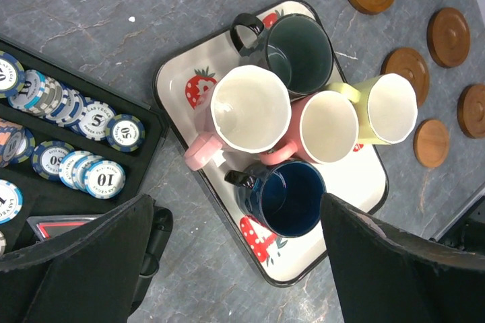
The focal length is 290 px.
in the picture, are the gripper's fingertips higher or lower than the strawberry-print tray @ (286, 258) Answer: higher
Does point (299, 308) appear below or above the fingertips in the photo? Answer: below
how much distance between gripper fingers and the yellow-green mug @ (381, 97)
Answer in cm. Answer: 30.5 centimeters
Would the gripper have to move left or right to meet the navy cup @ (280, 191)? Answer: right
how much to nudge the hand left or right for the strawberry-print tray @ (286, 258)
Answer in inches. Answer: 2.9 inches right
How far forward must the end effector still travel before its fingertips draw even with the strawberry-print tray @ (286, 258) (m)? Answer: 0.082 meters
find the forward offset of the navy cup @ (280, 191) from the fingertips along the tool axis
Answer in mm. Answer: 149 millimeters
